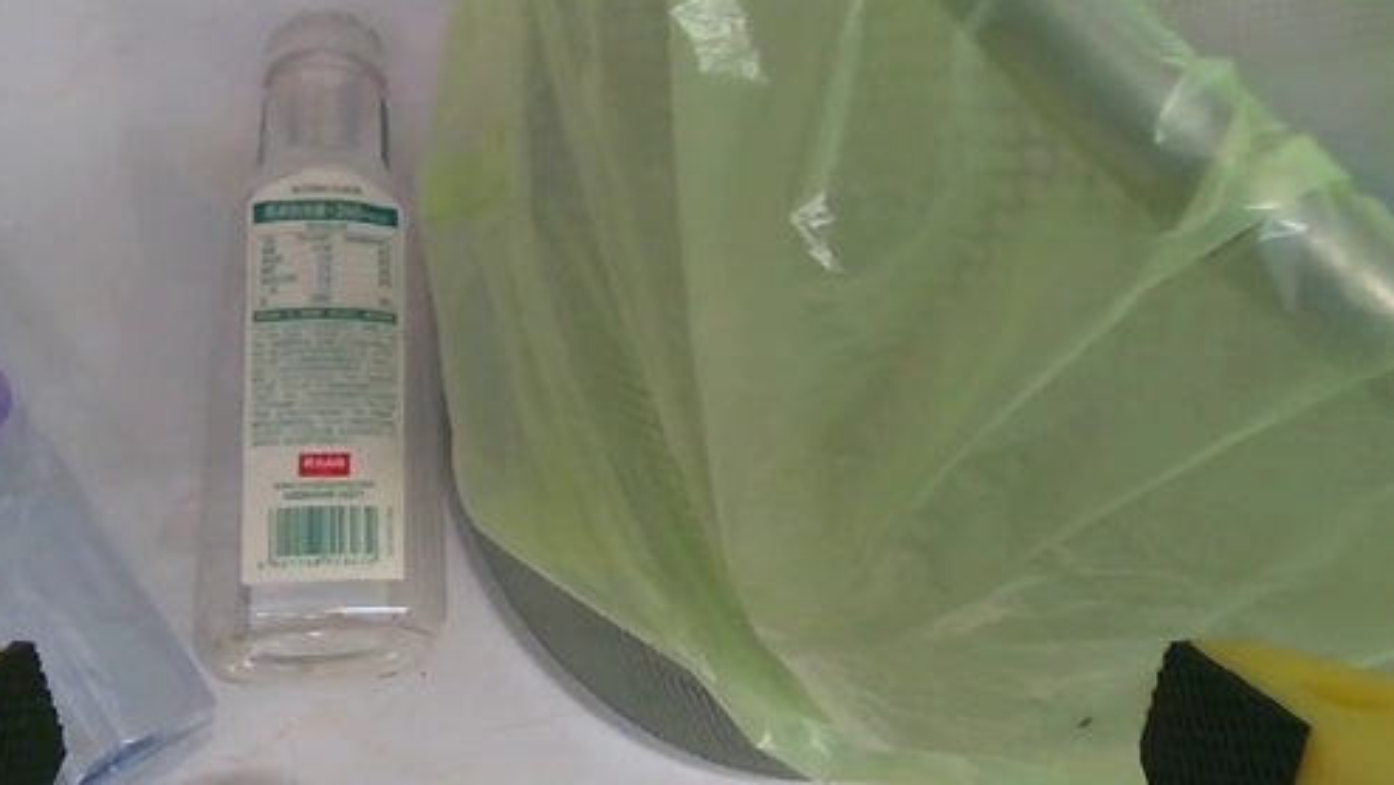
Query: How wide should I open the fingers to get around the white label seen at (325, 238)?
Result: About 0.038 metres.
